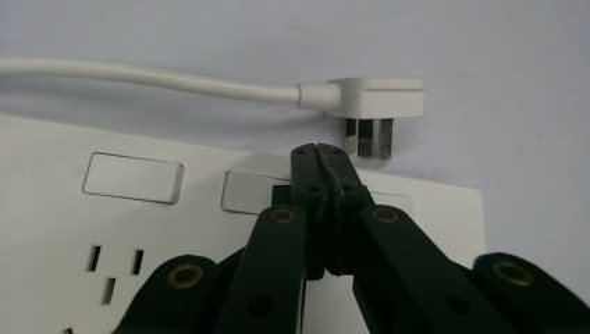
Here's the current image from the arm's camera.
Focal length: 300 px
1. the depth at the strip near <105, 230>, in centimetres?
Approx. 9.5 centimeters.
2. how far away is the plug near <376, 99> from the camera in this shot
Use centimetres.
Approx. 11.7 centimeters.
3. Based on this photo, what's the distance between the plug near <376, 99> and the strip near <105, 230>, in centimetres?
Approx. 10.5 centimeters.
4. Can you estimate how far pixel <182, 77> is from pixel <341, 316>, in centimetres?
Approx. 10.4 centimeters.
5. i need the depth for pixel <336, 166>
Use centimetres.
Approx. 9.0 centimeters.
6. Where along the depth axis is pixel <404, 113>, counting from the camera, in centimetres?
Approx. 12.1 centimeters.
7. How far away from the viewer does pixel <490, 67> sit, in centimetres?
Approx. 17.6 centimeters.
